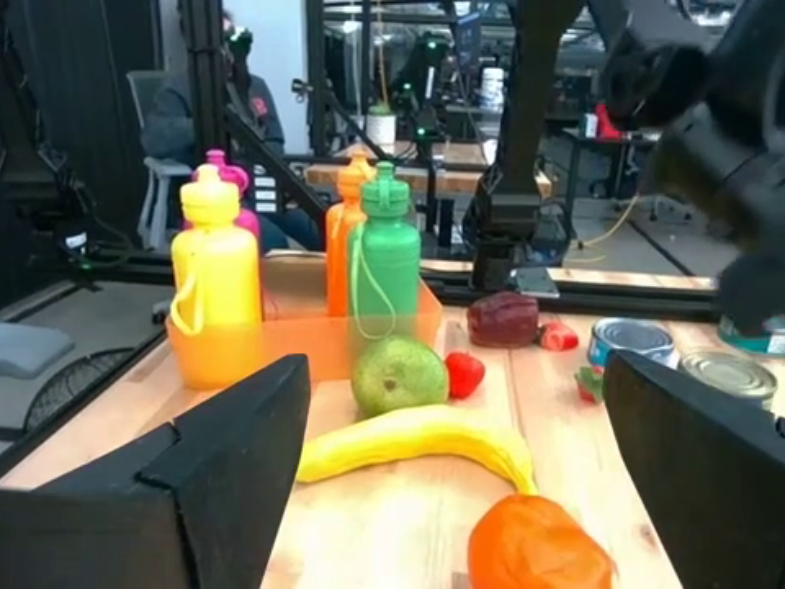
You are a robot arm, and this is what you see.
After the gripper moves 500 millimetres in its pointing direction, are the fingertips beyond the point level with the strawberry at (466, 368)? Yes.
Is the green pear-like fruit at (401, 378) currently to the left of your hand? Yes.
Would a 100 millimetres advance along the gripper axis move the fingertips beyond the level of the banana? No.
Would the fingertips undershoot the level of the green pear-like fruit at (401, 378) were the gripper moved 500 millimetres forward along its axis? No.
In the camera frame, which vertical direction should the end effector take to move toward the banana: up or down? down
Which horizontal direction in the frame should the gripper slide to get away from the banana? right
